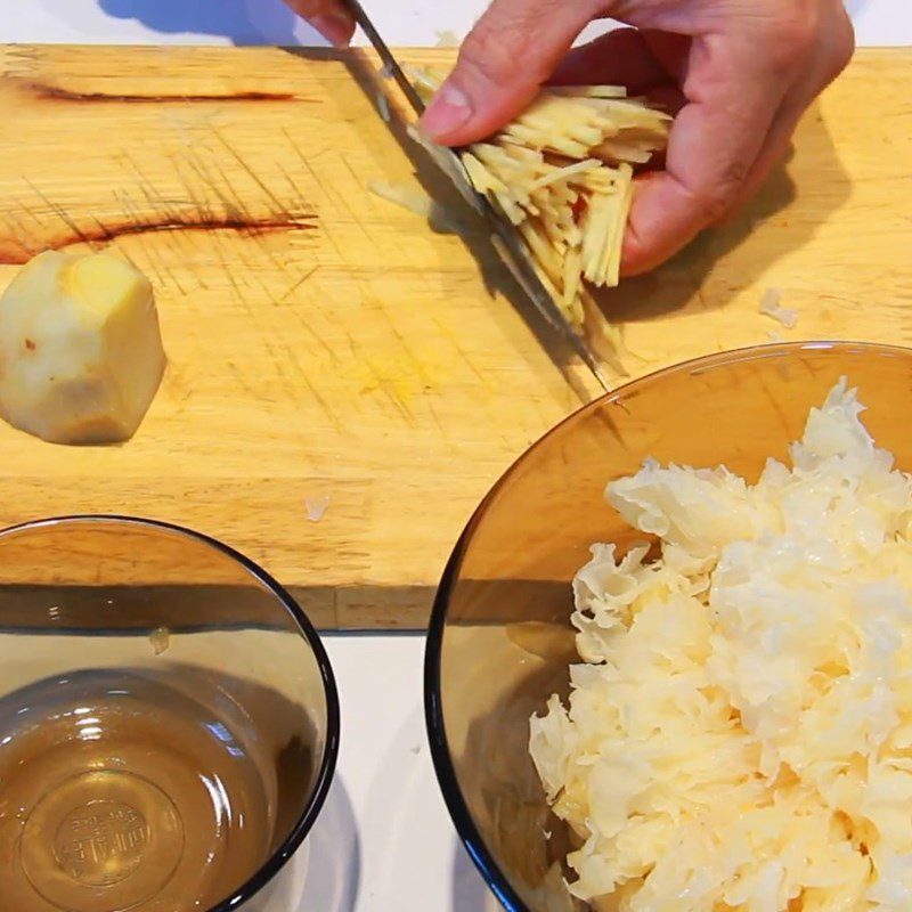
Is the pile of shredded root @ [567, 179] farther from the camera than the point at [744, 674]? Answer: yes
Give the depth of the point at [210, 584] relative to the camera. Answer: Maybe 52.0 cm.
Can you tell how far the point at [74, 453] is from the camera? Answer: Somewhere near 57.7 cm.
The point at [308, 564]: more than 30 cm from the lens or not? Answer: yes
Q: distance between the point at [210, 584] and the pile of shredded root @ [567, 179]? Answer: About 17.8 cm, straight-line.
